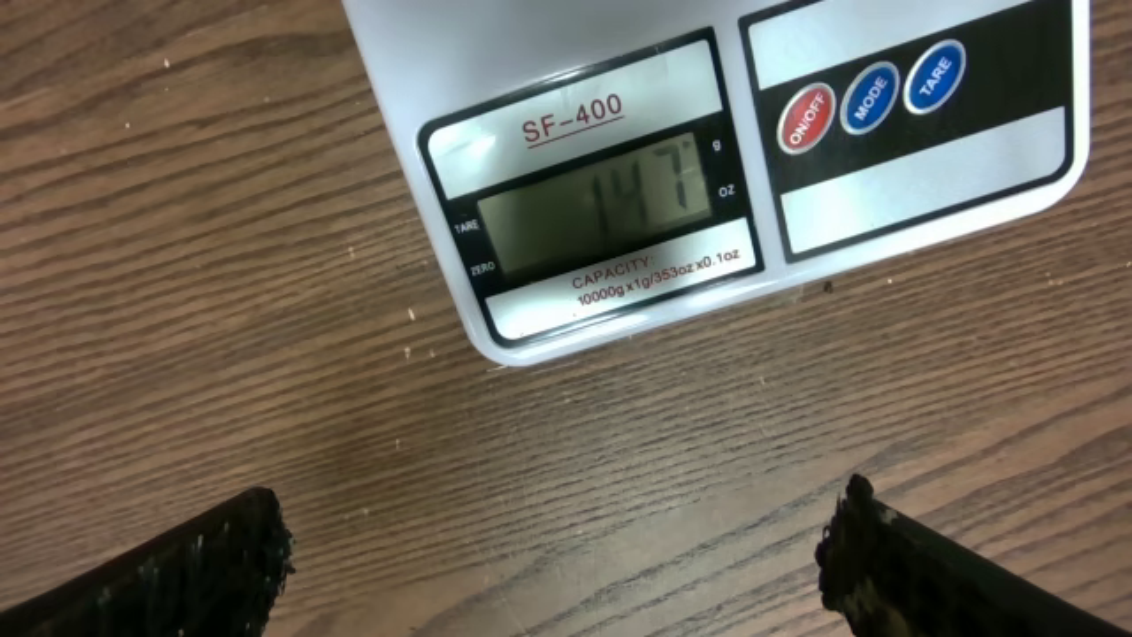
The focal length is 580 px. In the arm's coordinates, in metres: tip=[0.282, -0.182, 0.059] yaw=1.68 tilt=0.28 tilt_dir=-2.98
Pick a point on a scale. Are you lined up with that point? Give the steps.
Scale: at (674, 156)
Where the gripper would land: (569, 398)
Gap right in the picture ≈ 0.023 m
Gap up in the picture ≈ 0.064 m
Picture right, in the arm's axes = (cos(yaw), sin(yaw)) = (cos(1.68), sin(1.68)) = (-0.109, 0.994)
Picture up, in the arm's axes = (-sin(yaw), cos(yaw)) = (-0.994, -0.109)
Move = gap right × picture right + gap up × picture up = 0.023 × (-0.109, 0.994) + 0.064 × (-0.994, -0.109) = (-0.066, 0.016) m
New position = tip + move = (0.282, -0.182) + (-0.066, 0.016) = (0.216, -0.166) m
Length of the move = √((-0.066)² + 0.016²) = 0.068 m
Lined up (within 0.02 m)? 0.068 ≥ 0.02, so no
